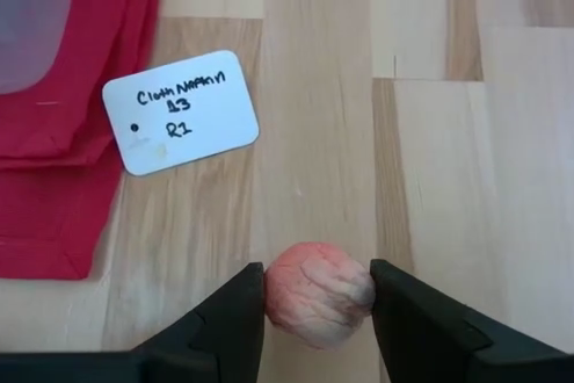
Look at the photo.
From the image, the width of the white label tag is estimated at 5.0 cm.
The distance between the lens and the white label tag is 13.6 cm.
